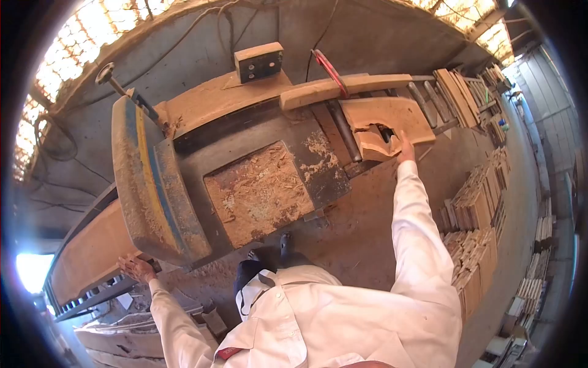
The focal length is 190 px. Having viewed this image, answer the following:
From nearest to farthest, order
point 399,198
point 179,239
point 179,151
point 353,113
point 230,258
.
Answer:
point 179,239, point 399,198, point 179,151, point 353,113, point 230,258

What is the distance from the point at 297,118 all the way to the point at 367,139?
0.274m

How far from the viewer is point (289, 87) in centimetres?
67.7

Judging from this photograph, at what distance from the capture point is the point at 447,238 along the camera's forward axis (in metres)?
1.644

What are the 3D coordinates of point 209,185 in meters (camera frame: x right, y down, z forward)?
(-0.309, -0.025, 0.591)

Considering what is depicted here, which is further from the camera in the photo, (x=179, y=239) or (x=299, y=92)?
(x=299, y=92)

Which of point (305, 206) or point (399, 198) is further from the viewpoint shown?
point (305, 206)

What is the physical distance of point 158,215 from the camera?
350 mm

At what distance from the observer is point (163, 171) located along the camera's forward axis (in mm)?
441

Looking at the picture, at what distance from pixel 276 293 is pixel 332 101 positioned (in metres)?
0.724

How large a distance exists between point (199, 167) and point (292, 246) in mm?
1113

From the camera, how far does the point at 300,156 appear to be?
65.5cm

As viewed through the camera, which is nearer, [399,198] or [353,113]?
[399,198]

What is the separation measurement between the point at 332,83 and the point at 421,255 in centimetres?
63.5

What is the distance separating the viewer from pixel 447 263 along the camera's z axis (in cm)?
24.4

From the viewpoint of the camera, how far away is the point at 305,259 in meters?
1.525

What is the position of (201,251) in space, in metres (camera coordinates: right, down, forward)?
(-0.263, 0.157, 0.435)

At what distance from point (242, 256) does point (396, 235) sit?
1.300 meters

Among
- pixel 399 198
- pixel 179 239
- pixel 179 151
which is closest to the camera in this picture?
pixel 179 239

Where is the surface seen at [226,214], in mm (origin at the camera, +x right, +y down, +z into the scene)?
(-244, 70, 588)

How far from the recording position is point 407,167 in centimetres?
51.7

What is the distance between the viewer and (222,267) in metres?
1.384

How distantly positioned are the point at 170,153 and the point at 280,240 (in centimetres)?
116.6
